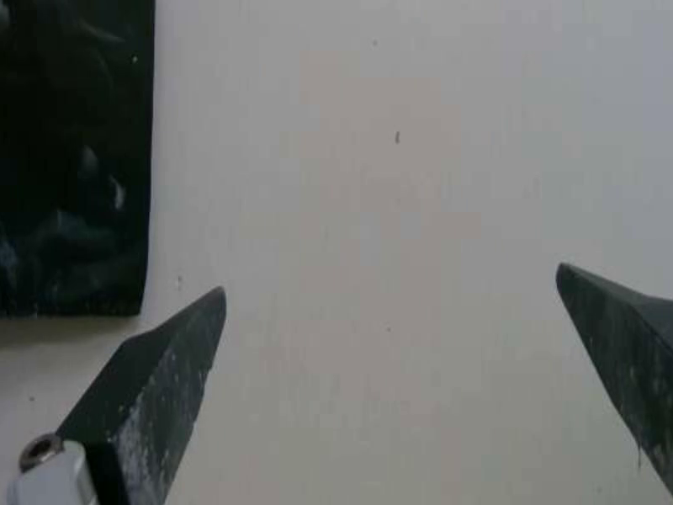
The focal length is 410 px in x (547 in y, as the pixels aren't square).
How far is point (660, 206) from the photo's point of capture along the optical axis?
1.680ft

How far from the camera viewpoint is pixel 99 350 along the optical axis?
0.413m

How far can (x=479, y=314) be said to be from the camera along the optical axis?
0.476 m

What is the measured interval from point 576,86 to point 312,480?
0.475 m

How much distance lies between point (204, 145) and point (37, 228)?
0.155 meters

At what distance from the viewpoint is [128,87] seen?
0.388m

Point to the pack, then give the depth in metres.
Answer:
(50, 127), 0.373 metres

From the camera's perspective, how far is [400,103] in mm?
454

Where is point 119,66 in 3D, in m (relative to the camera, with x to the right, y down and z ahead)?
(-0.200, -0.129, 0.385)

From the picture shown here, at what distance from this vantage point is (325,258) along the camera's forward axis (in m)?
0.446

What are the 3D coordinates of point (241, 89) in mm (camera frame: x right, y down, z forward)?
(-98, -126, 426)

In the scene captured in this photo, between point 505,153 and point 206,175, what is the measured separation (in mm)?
340

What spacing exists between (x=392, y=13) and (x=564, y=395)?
408mm

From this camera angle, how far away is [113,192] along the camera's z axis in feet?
1.278

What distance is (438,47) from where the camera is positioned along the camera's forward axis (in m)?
0.459
